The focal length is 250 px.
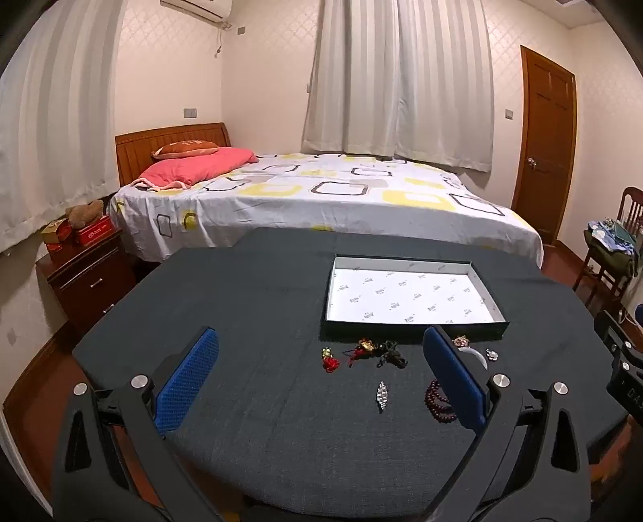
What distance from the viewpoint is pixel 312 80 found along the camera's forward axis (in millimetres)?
1729

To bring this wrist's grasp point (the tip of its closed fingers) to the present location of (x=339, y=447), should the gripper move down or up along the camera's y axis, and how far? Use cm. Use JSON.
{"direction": "down", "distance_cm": 17.7}

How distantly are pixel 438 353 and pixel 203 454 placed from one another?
0.282 metres

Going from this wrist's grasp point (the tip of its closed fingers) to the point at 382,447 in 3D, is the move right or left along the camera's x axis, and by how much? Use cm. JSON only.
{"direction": "right", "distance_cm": 6.9}

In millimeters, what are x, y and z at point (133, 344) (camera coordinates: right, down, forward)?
(-333, 150, 326)

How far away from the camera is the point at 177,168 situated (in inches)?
45.13

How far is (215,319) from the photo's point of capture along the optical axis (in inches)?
15.86

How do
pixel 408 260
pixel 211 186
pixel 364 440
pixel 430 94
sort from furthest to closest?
pixel 430 94 > pixel 211 186 > pixel 408 260 > pixel 364 440

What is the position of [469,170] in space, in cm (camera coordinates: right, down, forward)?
(131.3, -79.1, 181.9)

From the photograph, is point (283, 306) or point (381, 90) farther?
point (381, 90)

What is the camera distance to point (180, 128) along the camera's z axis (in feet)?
4.919

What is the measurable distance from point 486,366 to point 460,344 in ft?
0.199

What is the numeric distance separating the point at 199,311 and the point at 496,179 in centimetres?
245.7

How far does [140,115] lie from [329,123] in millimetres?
1510

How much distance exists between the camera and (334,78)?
5.471ft

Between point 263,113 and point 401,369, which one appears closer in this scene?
point 401,369

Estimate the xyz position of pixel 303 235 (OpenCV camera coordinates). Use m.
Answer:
(-0.056, -0.075, 0.759)

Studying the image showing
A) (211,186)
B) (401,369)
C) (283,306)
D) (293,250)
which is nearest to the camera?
(401,369)

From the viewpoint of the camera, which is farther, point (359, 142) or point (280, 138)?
point (280, 138)

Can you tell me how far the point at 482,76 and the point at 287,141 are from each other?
1.900 meters

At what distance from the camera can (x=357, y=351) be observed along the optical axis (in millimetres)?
336

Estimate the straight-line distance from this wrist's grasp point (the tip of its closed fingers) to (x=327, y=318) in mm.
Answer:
252

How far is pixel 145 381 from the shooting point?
0.062 metres

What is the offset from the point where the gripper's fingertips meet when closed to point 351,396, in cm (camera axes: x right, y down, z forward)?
(3.8, 14.1, 15.3)

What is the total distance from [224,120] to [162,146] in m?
0.920

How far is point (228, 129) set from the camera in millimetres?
2093

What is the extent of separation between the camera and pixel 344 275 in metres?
0.524
